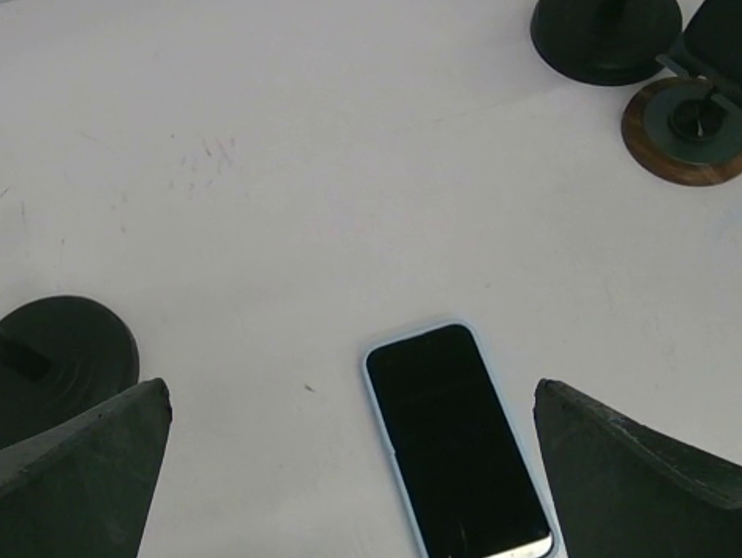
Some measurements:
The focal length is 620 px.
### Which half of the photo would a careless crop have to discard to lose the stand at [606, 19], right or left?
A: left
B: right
B

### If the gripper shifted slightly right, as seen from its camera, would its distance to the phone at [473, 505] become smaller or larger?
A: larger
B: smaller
B

